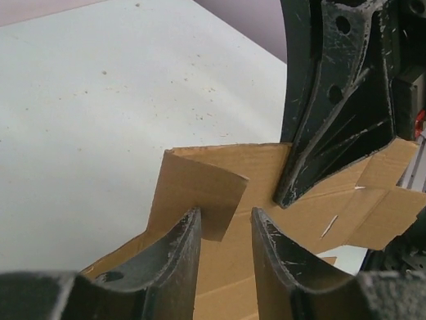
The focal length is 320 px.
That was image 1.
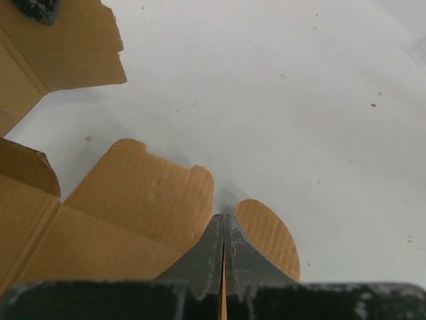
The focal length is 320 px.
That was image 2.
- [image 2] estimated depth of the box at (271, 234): 17.6 cm.
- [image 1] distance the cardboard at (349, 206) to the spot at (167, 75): 43.3 cm.
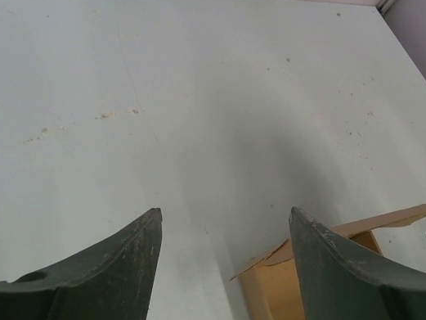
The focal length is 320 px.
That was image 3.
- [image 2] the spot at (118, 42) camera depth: 17.0 cm.
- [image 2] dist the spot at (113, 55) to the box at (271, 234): 13.4 cm.
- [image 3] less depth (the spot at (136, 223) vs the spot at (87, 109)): The spot at (136, 223).
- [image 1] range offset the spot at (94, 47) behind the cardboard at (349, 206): 32.5 cm.
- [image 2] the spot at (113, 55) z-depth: 17.7 cm.
